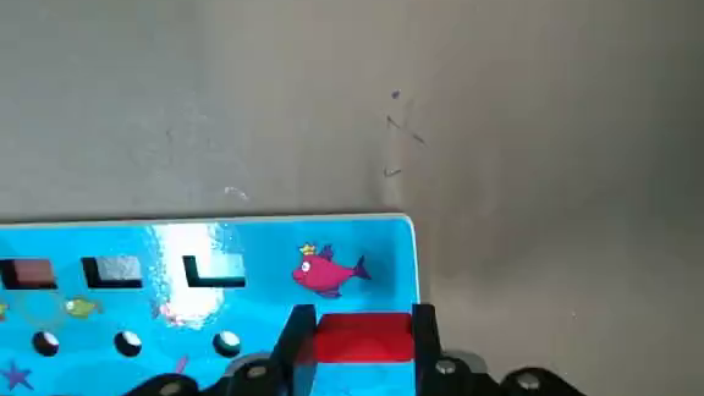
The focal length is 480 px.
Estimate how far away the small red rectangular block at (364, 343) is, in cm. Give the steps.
Real size ≈ 1.5 cm
Endpoints: (364, 313), (364, 362)
Size in pixels = 362 - 313 = 49 px
Distance = focal length · real size / size in pixels = 480 · 1.5 / 49 = 14.7 cm
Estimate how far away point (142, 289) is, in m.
0.193
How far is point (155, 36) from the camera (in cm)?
17.5
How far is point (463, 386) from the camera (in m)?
0.101
